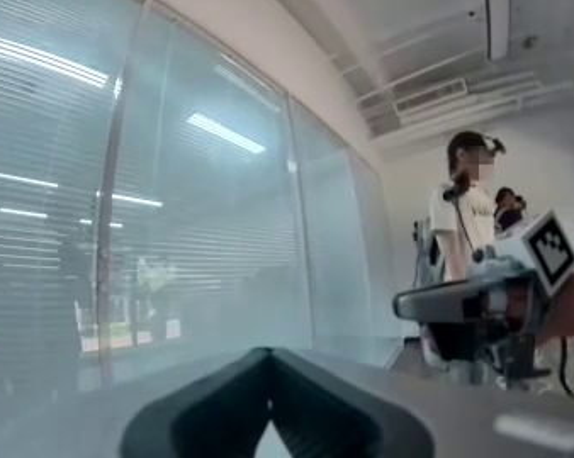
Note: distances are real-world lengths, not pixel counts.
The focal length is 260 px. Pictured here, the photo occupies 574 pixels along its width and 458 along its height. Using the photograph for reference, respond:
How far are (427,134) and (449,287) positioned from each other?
3.577m

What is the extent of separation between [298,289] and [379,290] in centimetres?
133.6

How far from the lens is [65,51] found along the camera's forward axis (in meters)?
0.536

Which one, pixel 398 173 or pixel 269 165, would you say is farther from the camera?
pixel 398 173

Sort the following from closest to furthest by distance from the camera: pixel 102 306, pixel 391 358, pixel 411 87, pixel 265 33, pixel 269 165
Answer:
1. pixel 102 306
2. pixel 269 165
3. pixel 265 33
4. pixel 391 358
5. pixel 411 87

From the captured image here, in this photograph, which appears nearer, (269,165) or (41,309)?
(41,309)

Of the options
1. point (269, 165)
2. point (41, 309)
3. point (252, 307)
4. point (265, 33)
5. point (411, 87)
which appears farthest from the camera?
point (411, 87)

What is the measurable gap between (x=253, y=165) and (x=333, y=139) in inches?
46.47

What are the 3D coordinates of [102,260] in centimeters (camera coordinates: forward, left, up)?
(58.4, 49.5, -8.8)

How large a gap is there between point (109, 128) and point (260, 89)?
99.1 cm

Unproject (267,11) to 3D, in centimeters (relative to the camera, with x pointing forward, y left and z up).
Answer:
(176.8, 11.1, 184.2)

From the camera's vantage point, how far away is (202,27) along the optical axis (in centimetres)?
106.5

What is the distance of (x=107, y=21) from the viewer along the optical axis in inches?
26.19

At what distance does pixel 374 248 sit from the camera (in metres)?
2.420

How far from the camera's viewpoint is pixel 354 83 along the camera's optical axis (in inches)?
120.41

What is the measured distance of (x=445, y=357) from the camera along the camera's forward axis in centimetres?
23.9

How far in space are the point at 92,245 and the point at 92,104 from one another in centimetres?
45.0

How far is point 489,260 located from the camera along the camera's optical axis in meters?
0.240

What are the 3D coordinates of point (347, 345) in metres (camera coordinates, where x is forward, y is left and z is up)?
(1.624, -0.411, -0.769)

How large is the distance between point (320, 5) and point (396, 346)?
352.3 centimetres

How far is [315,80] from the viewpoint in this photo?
2154mm

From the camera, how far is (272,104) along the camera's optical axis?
1.462m

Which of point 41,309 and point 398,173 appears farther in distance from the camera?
point 398,173
